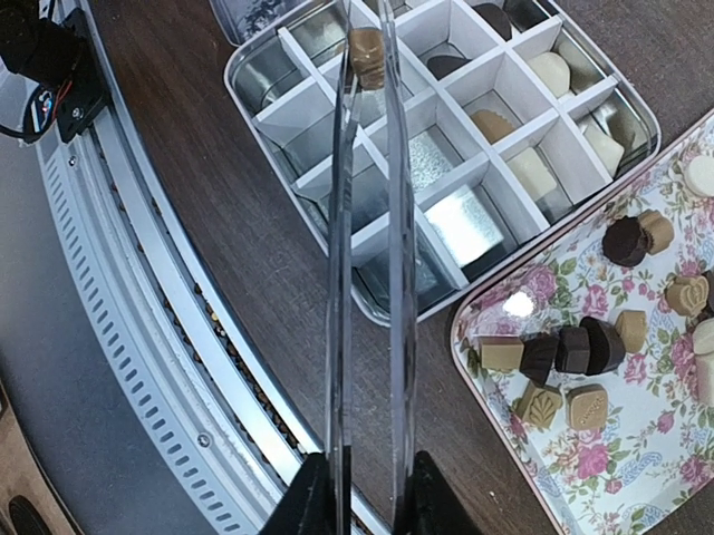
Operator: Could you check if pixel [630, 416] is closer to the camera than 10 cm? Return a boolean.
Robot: false
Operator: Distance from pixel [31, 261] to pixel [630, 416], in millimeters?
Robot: 528 mm
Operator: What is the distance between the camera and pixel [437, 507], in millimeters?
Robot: 64 mm
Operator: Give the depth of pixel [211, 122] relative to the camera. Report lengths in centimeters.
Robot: 25.3 cm
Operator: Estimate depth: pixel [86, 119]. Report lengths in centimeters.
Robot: 27.1 cm
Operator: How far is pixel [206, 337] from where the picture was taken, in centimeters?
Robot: 24.5 cm
